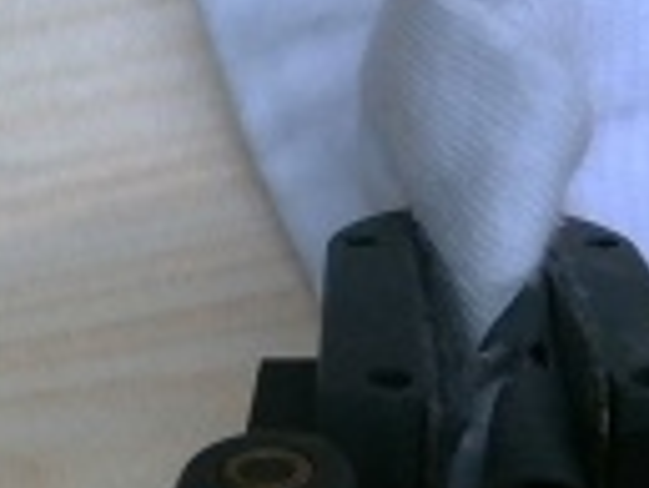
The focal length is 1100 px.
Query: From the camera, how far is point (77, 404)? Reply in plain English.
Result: The depth of point (77, 404) is 134 mm.
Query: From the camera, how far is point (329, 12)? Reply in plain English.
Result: The depth of point (329, 12) is 117 mm.
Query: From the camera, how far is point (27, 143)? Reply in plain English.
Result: The depth of point (27, 143) is 137 mm.
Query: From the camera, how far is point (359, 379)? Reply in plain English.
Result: The depth of point (359, 379) is 80 mm.
